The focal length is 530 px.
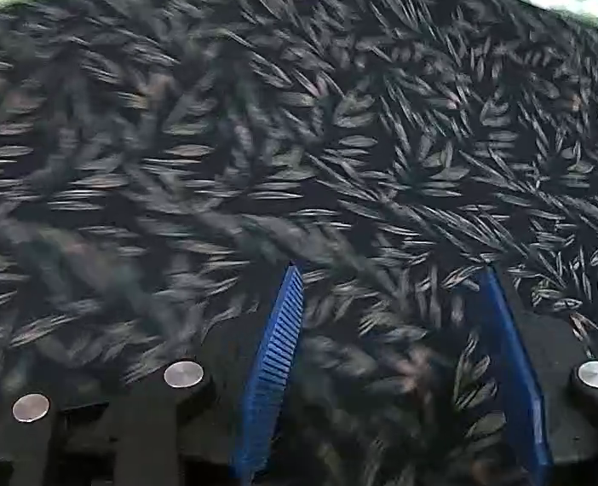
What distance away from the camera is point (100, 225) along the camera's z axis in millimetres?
142

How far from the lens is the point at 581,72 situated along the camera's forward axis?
0.218m

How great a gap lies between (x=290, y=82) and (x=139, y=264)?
9.2 cm

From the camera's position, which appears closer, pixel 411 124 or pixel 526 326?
pixel 526 326

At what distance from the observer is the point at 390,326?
14.7 centimetres

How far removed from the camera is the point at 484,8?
0.709 feet

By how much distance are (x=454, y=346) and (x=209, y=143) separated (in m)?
0.099

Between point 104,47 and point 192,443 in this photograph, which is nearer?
point 192,443

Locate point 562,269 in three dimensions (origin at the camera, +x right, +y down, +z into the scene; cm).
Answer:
(9.1, 1.2, 17.0)

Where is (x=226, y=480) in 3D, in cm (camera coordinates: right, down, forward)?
(-1.2, 3.5, 7.1)

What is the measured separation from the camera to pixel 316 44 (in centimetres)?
20.2

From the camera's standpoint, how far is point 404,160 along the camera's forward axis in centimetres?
18.7

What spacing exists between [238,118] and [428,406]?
4.35 inches

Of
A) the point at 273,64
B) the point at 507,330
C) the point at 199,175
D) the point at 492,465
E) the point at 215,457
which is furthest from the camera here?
the point at 273,64

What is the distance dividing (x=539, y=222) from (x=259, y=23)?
134 mm

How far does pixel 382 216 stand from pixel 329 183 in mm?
20

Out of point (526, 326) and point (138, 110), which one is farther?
point (138, 110)

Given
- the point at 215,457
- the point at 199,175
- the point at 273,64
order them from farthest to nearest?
1. the point at 273,64
2. the point at 199,175
3. the point at 215,457

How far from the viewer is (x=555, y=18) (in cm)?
23.8

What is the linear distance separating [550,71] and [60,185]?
21.0cm

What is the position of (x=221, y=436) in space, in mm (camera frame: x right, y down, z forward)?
(-12, 29, 75)

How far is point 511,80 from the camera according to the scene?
213mm

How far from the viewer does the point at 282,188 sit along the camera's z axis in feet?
0.546
